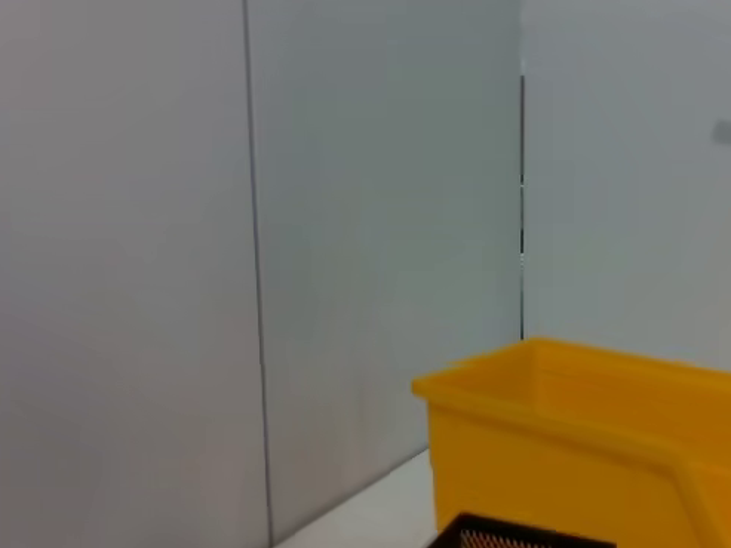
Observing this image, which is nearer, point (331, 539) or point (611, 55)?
point (331, 539)

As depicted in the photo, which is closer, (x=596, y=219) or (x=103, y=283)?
(x=103, y=283)

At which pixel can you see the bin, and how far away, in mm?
(627, 453), 474 mm

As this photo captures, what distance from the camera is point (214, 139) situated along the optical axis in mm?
540

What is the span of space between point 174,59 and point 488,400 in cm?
26.7

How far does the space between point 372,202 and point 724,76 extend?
0.354 metres

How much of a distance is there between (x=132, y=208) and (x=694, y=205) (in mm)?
551

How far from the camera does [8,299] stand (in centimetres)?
44.0

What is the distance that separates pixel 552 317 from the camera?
3.059ft

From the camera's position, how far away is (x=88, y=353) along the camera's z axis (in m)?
0.482

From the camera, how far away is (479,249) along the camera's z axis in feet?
2.781

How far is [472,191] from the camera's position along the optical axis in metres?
0.825

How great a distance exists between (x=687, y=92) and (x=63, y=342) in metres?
0.603

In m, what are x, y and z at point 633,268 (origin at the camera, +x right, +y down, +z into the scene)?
(0.261, -0.005, 0.877)

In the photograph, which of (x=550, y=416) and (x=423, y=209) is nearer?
(x=550, y=416)

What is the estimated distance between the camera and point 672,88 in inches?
32.47

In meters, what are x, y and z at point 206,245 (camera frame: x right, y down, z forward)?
(-0.095, -0.017, 0.544)

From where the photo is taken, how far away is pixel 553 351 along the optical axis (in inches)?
26.10
